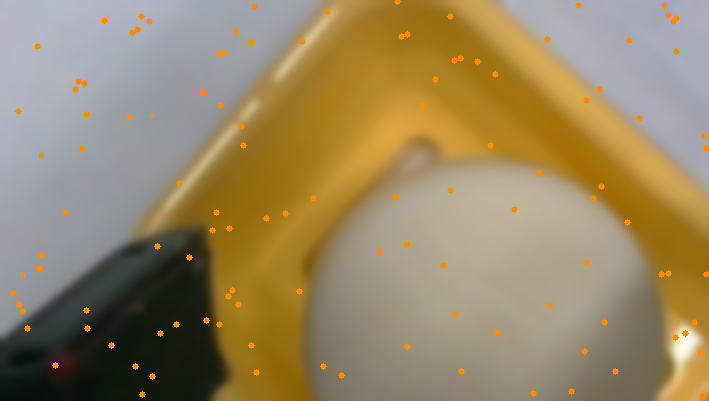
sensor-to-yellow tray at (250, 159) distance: 0.130 m
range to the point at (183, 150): 0.166 m
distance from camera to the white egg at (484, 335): 0.102 m
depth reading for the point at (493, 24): 0.113 m
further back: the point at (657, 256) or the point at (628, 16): the point at (628, 16)
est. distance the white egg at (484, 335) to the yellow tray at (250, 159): 0.058 m
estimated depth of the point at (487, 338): 0.101 m
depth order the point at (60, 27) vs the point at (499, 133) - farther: the point at (60, 27)
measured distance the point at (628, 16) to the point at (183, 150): 0.113 m
